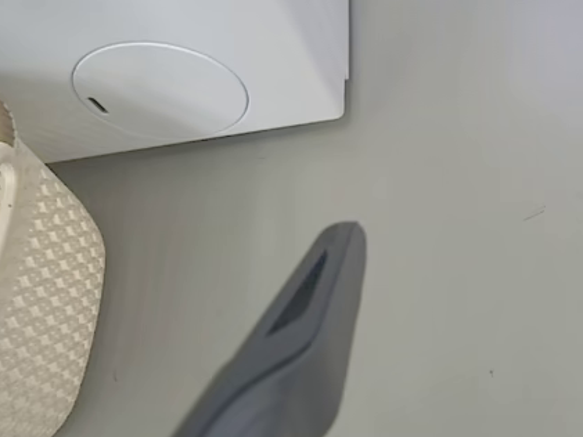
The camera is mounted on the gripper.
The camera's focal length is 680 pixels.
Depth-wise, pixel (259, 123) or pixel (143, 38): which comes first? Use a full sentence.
Looking at pixel (259, 123) and pixel (143, 38), what sits nearer the lens is pixel (143, 38).
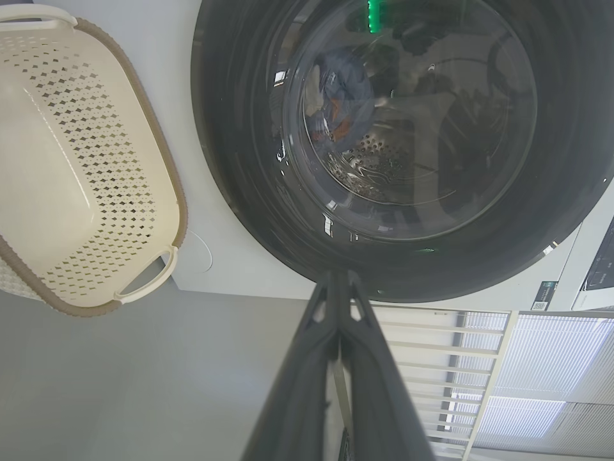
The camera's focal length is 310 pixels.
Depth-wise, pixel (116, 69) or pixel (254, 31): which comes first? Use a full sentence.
Looking at pixel (116, 69) and pixel (254, 31), what sits nearer the lens is pixel (254, 31).
